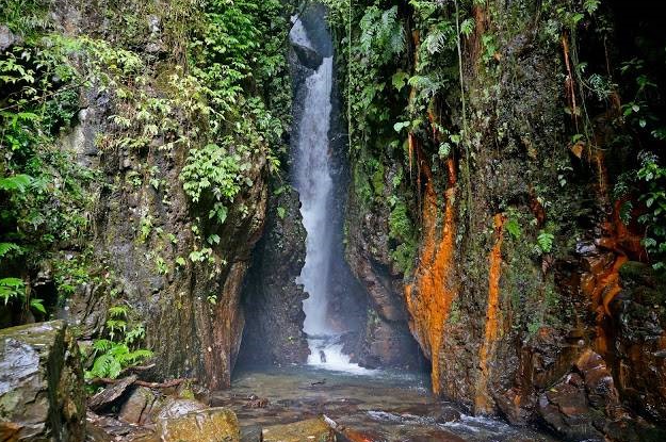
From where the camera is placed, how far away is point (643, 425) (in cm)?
573

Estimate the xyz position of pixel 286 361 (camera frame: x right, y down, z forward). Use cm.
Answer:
(-155, 466, 1431)

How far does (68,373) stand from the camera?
4.09 m

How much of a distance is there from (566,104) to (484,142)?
4.83 feet

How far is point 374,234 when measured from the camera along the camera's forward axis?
1279 cm

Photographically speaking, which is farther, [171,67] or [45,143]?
[171,67]

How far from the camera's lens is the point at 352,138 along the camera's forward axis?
13.6 m

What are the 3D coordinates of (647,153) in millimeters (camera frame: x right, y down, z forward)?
(4382, -935, 6035)

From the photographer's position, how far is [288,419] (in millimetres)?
7814

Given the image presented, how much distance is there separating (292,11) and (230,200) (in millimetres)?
9067

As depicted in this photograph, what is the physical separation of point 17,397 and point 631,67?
839 centimetres

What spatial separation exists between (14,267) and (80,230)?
1278 mm

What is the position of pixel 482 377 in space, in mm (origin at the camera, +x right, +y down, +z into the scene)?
(2684, 2819, 7777)

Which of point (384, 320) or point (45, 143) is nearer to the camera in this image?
point (45, 143)

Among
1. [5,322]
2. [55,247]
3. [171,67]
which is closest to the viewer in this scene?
[5,322]

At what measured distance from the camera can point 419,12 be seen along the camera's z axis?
30.3 ft

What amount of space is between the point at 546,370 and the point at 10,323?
7.58 m

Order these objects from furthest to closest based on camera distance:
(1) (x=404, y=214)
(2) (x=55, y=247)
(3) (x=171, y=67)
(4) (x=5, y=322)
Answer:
(1) (x=404, y=214) → (3) (x=171, y=67) → (2) (x=55, y=247) → (4) (x=5, y=322)

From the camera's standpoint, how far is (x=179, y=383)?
717 centimetres

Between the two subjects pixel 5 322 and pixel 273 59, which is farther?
pixel 273 59

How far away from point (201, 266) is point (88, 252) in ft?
7.61

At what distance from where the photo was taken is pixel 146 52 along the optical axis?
868 cm

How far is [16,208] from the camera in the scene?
19.7 feet
